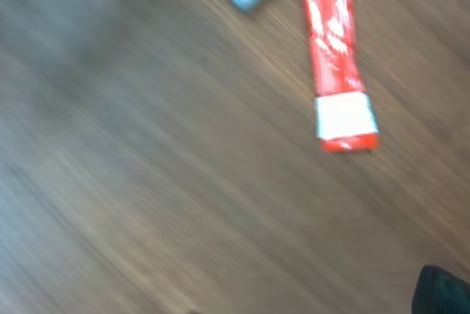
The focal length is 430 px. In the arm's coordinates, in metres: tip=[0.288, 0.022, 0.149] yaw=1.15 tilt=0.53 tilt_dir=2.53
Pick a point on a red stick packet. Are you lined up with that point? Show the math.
Red stick packet: pixel (346, 121)
Where the gripper would land: (171, 213)
Error right in the image ~ 0.112 m
Error up in the image ~ 0.059 m
Image right, in the arm's axes = (cos(yaw), sin(yaw)) = (cos(1.15), sin(1.15)) = (0.408, 0.913)
Image up, in the arm's axes = (-sin(yaw), cos(yaw)) = (-0.913, 0.408)
Move = error right * image right + error up * image up = 0.112 * (0.408, 0.913) + 0.059 * (-0.913, 0.408) = (-0.008, 0.126) m
New position = tip + move = (0.288, 0.022) + (-0.008, 0.126) = (0.280, 0.148) m
Distance to move = sqrt((-0.008)**2 + 0.126**2) = 0.126 m
Lined up (within 0.02 m)? 0.126 >= 0.02, so no
